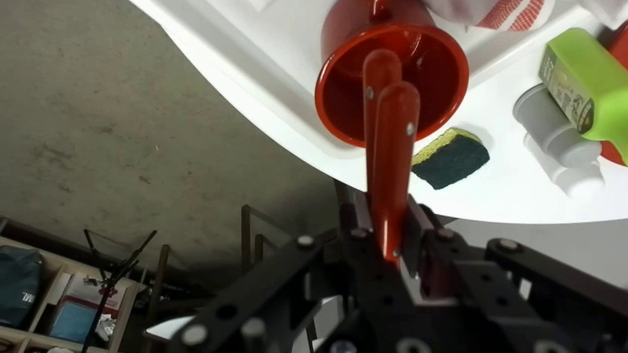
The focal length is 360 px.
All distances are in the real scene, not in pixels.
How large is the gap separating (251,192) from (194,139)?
36.8 cm

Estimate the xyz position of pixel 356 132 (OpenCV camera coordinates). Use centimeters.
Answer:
(3.0, -3.0, 24.7)

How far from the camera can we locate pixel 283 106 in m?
0.304

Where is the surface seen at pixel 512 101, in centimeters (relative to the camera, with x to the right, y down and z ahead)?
(17.8, -6.7, 32.0)

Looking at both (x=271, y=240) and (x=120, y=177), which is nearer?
(x=120, y=177)

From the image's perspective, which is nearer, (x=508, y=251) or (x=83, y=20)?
(x=508, y=251)

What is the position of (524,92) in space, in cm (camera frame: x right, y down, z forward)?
(18.4, -7.3, 31.2)

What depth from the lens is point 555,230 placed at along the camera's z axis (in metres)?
1.063

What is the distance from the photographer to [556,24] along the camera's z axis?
0.242m

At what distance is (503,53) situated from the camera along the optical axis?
0.255m

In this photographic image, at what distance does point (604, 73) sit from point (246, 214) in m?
1.538

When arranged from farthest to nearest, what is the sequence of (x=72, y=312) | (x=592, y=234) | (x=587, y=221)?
(x=72, y=312), (x=592, y=234), (x=587, y=221)

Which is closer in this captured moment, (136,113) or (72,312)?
(136,113)

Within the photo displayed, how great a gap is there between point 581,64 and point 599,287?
20.8 centimetres

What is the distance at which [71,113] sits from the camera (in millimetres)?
1274

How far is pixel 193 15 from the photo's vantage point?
260 mm

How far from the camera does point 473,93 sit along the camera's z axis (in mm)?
314

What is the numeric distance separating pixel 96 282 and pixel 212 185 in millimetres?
932

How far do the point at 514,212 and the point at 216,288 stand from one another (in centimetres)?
214.7

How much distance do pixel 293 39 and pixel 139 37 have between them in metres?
0.980

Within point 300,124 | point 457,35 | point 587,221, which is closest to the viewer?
point 457,35

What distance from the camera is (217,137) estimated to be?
136.8cm

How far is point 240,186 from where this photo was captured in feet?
5.217
